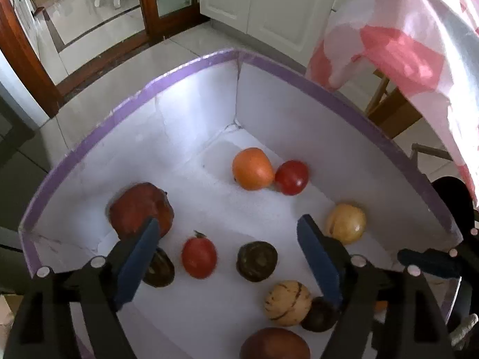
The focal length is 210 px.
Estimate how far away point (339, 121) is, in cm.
15.6
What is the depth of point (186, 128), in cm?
20.8
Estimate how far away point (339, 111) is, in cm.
15.1
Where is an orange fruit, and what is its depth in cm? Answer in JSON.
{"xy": [252, 168], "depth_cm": 20.6}
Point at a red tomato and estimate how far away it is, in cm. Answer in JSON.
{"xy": [292, 177], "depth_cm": 20.7}
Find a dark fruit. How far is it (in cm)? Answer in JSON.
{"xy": [256, 260], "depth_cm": 17.5}
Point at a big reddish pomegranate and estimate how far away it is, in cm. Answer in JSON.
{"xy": [140, 209], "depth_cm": 16.8}
